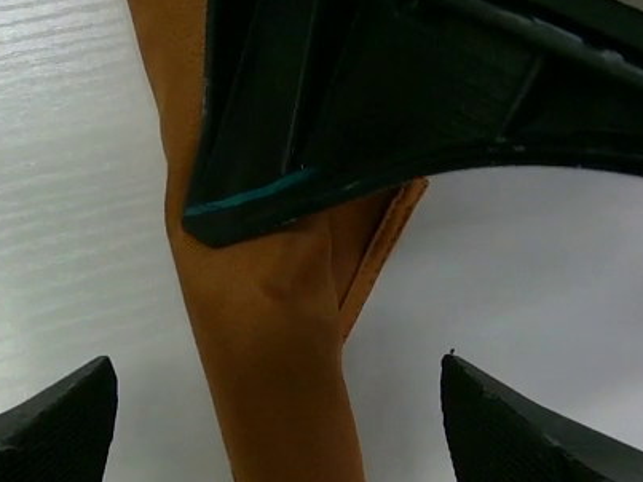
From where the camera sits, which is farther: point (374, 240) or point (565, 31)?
point (374, 240)

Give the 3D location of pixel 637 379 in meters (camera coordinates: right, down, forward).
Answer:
(0.118, 0.052, 0.237)

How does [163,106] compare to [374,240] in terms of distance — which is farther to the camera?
[374,240]

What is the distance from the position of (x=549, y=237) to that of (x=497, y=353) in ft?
0.144

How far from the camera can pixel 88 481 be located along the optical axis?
118 mm

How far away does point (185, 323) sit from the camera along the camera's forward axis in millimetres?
182

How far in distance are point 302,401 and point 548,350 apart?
0.354ft

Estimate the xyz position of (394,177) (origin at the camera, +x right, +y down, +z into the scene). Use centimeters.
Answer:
(1.3, -1.1, 11.7)

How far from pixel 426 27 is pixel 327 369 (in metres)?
0.087

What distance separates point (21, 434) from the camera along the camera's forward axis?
0.299ft

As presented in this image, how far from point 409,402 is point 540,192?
0.084 metres

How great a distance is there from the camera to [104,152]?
172 millimetres

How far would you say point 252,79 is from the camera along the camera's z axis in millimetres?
132

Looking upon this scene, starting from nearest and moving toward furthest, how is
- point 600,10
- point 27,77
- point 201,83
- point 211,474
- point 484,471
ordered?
point 600,10
point 484,471
point 201,83
point 27,77
point 211,474

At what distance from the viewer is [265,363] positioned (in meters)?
0.153

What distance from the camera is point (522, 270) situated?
217 mm

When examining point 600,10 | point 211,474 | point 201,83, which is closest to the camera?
point 600,10

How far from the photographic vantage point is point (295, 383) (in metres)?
0.156

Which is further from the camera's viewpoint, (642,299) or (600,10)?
(642,299)

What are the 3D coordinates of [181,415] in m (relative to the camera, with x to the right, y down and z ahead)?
(-0.042, 0.053, 0.183)

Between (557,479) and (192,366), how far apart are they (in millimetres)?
119

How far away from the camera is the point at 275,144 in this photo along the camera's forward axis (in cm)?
13.4

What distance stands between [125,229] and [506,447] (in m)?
0.117
